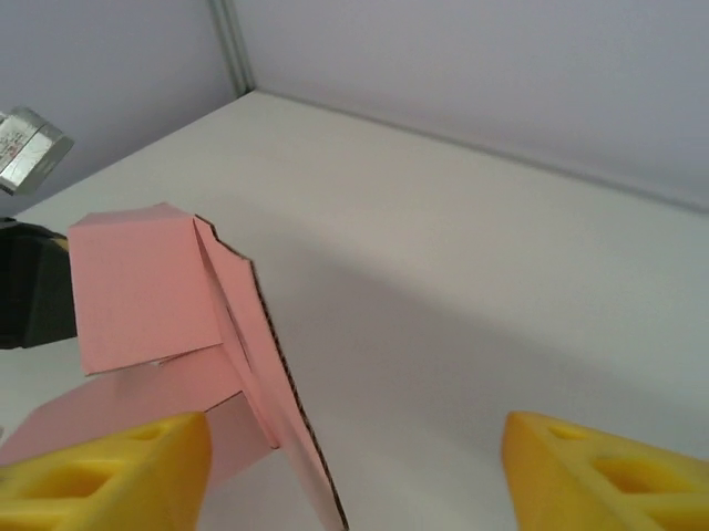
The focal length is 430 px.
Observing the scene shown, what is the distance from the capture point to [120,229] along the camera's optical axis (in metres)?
0.139

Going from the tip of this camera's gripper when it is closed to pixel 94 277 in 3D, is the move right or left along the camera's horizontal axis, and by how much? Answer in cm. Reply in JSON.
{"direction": "left", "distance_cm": 8.3}

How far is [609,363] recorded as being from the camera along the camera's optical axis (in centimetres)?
33.8

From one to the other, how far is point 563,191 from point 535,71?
0.485 ft

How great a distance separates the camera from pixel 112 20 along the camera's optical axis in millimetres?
654

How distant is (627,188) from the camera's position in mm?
508

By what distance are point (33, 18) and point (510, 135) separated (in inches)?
26.32

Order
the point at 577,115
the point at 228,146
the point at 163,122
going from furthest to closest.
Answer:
the point at 163,122 → the point at 228,146 → the point at 577,115

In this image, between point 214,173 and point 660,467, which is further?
point 214,173

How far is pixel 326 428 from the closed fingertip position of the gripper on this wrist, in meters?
0.253

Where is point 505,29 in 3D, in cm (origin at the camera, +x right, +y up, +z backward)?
(17.3, 27.4, -49.9)

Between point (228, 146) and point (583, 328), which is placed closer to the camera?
point (583, 328)

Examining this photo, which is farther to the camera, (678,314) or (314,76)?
(314,76)

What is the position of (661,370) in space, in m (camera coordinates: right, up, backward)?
(0.234, -0.081, -0.328)

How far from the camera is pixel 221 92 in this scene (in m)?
0.828

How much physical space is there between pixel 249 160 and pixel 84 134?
29.3cm

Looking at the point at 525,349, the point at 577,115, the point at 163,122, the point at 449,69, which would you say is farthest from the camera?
the point at 163,122

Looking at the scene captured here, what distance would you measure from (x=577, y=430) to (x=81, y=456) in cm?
8.8

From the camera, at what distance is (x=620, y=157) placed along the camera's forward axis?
1.655 feet

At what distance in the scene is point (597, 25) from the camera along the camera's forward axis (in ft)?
1.434

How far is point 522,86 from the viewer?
53.0 cm

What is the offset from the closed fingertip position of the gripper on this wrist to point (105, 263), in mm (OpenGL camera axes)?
(-80, 36, -42)

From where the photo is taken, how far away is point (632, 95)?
0.457 m

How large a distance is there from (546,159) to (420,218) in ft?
0.653

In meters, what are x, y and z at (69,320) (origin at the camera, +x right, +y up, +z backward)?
(-0.165, -0.032, -0.245)

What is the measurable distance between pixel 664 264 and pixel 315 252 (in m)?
0.340

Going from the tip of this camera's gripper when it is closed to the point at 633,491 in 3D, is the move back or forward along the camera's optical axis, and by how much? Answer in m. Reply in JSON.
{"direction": "back", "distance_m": 0.022}
